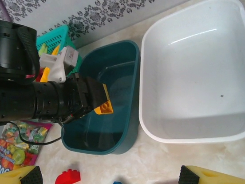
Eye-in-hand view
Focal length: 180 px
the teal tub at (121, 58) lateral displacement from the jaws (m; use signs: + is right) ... +0.028
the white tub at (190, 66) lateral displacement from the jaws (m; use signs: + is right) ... +0.155
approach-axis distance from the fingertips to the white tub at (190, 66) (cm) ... 26.7
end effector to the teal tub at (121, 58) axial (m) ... 0.362
